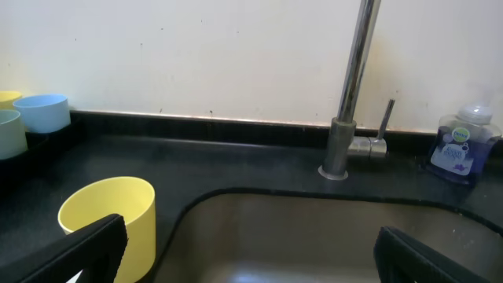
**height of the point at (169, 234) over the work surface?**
Its height is 0.0 centimeters.

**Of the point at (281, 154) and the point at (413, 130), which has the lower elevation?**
It's the point at (281, 154).

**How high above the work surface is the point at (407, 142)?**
It's 2.5 centimeters up.

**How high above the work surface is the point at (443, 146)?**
Its height is 5.2 centimeters.

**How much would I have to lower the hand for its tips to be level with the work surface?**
The drop is 16.5 centimeters.

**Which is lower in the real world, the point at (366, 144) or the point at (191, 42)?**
It's the point at (366, 144).

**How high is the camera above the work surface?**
The camera is at 24.2 centimeters.

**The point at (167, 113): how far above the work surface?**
Its height is 5.0 centimeters.

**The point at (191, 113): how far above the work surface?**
It's 5.3 centimeters up.

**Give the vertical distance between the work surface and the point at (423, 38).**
It's 20.8 centimeters up.

